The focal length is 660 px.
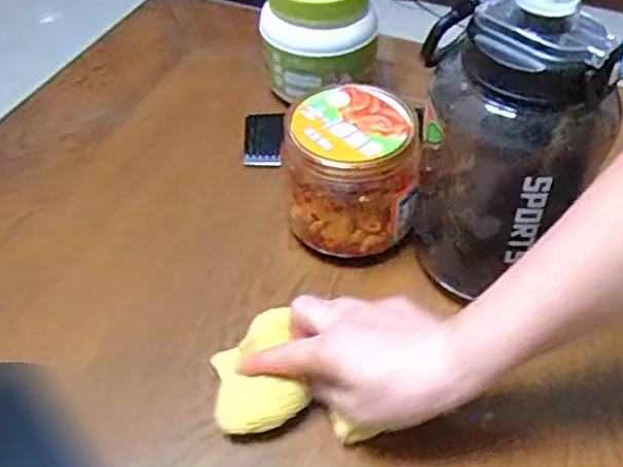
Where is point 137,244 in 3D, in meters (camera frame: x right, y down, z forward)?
(-0.140, 0.009, 0.564)

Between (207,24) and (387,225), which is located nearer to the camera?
(387,225)

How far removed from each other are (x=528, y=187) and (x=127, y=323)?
0.303 meters

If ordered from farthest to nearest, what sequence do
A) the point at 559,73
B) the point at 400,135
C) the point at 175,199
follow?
the point at 175,199
the point at 400,135
the point at 559,73

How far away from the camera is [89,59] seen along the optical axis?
739 millimetres

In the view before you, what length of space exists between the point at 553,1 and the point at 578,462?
29.0 cm

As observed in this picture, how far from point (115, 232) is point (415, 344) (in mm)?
298

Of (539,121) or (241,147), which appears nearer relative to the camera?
(539,121)

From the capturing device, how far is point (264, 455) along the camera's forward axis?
437 millimetres

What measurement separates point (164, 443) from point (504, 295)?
0.239m

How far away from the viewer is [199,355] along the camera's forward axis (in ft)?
1.601

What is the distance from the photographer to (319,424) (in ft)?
1.458

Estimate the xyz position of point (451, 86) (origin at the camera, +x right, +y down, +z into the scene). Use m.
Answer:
(0.088, -0.093, 0.411)

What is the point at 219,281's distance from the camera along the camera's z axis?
1.758ft

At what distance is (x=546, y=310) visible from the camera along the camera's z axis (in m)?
0.343

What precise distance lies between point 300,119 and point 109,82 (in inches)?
12.02

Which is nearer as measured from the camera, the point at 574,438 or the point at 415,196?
the point at 574,438

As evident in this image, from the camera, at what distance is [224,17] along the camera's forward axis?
2.571 ft

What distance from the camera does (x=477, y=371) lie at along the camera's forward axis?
36.2 centimetres

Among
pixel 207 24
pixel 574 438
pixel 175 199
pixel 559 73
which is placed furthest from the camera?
pixel 207 24

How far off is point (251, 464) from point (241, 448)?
0.012m

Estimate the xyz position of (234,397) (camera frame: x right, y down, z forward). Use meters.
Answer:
(-0.049, 0.107, 0.446)

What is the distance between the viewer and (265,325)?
1.567 feet
